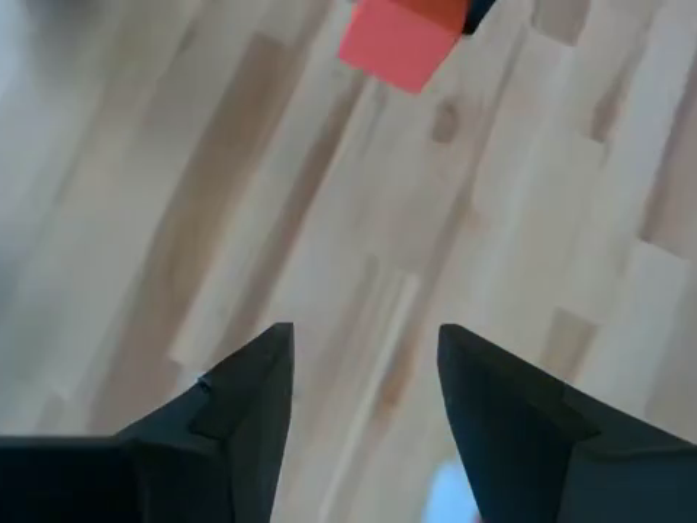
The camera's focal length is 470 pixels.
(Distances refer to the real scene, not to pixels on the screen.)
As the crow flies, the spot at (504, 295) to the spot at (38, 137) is 13.1 inches.
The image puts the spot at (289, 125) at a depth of 12.9 inches.
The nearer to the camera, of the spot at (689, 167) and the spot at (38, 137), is the spot at (38, 137).
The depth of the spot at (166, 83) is 12.7 inches.
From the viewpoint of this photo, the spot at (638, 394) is 12.8 inches away.
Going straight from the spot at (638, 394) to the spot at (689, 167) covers 6.8 inches.
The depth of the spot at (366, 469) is 11.8 inches.
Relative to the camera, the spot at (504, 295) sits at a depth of 12.8 inches.
